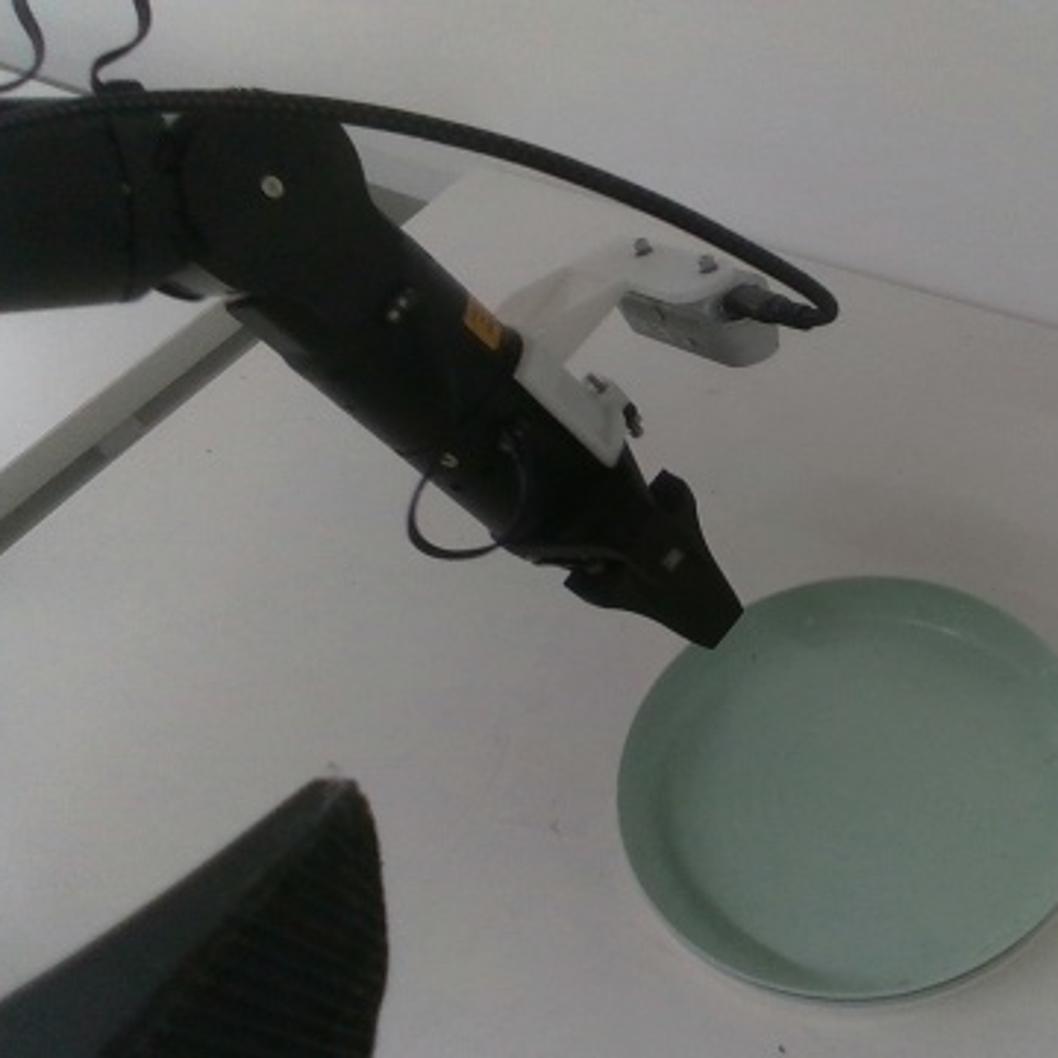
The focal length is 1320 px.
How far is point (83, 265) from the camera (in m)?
0.338
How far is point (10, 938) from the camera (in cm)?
54.1
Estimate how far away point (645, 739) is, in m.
0.537
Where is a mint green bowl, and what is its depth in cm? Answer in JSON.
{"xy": [862, 780], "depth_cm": 52.1}
